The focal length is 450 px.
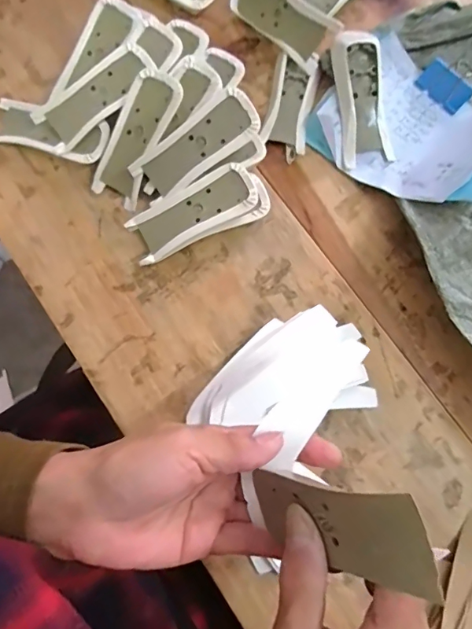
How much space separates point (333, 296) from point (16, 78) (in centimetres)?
37.7

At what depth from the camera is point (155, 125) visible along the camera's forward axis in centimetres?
40.0

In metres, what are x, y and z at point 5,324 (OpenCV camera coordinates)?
(-0.582, 0.025, 1.136)

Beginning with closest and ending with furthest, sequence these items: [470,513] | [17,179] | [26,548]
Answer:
1. [26,548]
2. [470,513]
3. [17,179]

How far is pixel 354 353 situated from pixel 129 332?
0.20m

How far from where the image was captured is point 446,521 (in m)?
0.36

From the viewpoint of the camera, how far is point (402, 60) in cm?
44.4

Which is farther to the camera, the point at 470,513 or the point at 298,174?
the point at 298,174

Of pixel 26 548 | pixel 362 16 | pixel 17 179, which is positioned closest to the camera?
pixel 26 548

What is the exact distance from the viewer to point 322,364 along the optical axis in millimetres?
381

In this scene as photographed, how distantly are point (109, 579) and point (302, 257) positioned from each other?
0.956 ft

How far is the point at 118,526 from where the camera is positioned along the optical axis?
22.8 centimetres

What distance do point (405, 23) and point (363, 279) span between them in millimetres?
272

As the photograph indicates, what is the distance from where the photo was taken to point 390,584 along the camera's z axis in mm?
187

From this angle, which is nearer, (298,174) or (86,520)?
(86,520)

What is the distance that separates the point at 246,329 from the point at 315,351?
0.06 metres

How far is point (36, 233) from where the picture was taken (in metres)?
0.41

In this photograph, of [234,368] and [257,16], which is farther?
[257,16]

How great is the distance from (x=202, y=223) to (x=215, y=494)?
9.06 inches

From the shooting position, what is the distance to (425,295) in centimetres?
40.8

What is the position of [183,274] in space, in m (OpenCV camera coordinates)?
(-0.047, -0.037, 0.407)

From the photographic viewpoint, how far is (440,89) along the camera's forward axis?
441mm

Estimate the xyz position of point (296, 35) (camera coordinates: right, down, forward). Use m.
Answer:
(0.059, -0.274, 0.442)
